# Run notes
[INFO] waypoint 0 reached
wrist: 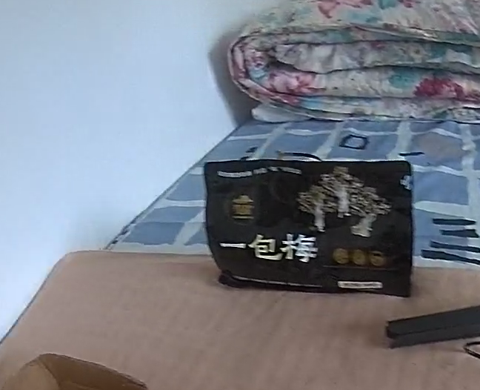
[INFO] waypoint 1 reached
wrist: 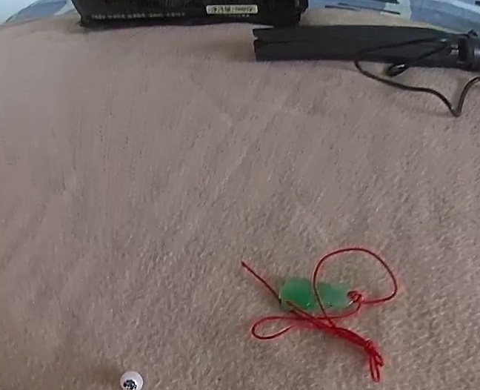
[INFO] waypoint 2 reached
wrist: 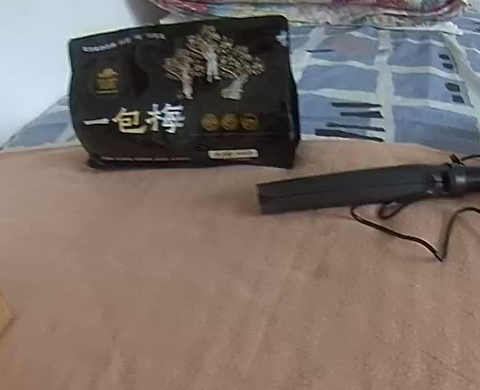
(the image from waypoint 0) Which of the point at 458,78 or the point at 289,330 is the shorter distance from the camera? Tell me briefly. Pretty sure it's the point at 289,330.
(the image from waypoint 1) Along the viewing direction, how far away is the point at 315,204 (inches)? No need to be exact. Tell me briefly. Approximately 9 inches.
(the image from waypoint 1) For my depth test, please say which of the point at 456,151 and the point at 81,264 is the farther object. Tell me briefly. The point at 456,151, it's more distant.
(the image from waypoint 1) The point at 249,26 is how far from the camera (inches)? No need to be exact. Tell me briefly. Roughly 16 inches from the viewpoint.
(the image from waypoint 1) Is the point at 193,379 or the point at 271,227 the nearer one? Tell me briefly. The point at 193,379 is closest.
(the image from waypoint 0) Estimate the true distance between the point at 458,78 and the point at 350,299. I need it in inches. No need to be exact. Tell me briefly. Looks like 28 inches.
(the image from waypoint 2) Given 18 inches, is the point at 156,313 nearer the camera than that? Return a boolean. True
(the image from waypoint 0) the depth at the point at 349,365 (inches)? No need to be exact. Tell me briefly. Looks like 16 inches.
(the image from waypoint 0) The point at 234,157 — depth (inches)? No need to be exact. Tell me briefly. 41 inches, roughly.
